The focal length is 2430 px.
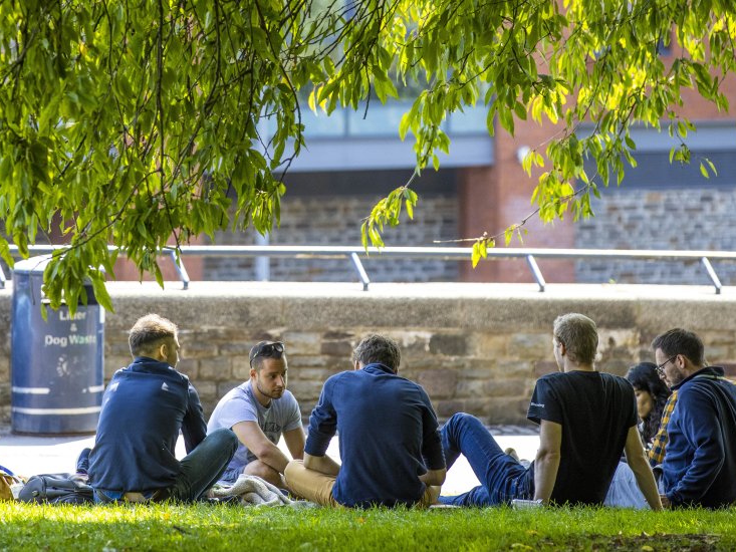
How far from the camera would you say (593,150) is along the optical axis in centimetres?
1363

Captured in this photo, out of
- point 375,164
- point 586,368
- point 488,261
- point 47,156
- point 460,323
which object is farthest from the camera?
point 375,164

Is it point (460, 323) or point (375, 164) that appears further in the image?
point (375, 164)

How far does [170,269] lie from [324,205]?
58.9ft

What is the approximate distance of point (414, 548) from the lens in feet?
30.7

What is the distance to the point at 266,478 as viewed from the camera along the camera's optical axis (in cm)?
1356

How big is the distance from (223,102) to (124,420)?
2.89 meters

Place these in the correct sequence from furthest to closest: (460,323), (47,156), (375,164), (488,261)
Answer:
(375,164)
(488,261)
(460,323)
(47,156)

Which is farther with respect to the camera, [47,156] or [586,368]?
[586,368]

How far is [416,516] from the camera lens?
36.6ft

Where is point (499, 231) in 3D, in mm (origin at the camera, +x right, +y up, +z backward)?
(2494, 847, -46048)

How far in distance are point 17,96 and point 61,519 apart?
2533mm

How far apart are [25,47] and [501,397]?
1298cm

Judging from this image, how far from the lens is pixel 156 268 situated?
8.72 metres

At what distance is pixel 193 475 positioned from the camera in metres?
12.6

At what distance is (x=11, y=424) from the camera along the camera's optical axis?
64.0 feet

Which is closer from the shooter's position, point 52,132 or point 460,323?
point 52,132

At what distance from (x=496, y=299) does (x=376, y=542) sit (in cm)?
1167

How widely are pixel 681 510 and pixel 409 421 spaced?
138cm

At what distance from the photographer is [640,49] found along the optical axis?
1285 cm

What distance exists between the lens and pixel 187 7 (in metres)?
10.5

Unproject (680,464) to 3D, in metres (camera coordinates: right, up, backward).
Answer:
(1.55, -0.93, -12.07)

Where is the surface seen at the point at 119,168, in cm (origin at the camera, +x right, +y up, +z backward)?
(-97, 42, -950)
